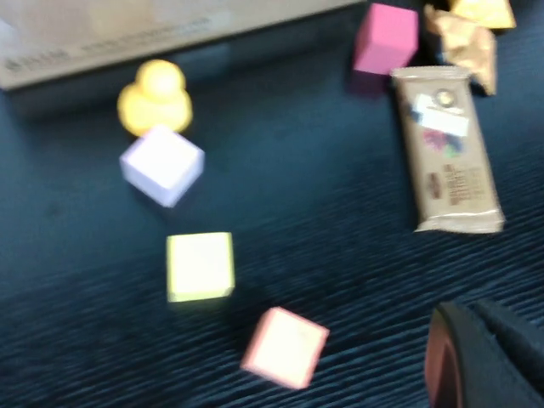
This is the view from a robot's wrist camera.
Query: Where in the image can you see a yellow cube?
Result: (199, 265)
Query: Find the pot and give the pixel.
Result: pot not found
Query: Find a pale pink cube and give the pixel.
Result: (285, 346)
Query: Find the brown bar. Give the pixel, then the depth in mm.
Result: (446, 149), 393 mm
